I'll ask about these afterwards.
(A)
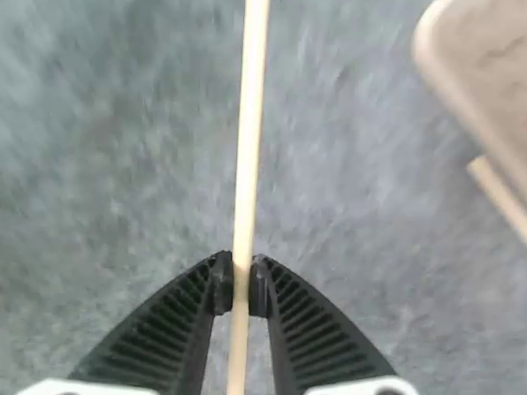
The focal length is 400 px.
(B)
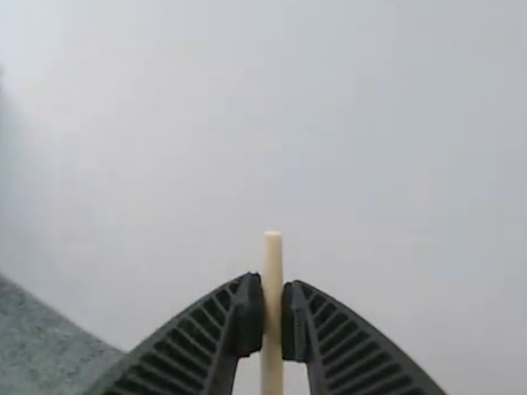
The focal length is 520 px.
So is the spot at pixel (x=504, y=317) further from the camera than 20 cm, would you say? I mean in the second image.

yes

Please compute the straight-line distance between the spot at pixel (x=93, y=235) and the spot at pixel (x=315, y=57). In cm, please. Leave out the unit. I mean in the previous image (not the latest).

12.9

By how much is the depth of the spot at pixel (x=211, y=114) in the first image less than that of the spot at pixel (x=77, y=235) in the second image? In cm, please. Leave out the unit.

30.6

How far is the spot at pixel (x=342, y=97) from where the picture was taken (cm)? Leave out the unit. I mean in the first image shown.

18.4

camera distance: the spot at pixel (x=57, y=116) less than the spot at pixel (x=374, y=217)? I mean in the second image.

no

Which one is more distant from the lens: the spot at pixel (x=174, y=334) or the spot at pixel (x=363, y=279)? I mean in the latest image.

spot at pixel (x=363, y=279)

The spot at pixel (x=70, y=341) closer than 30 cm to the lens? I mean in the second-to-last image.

yes

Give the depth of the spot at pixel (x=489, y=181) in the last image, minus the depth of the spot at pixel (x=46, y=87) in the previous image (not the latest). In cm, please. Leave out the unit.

12.6

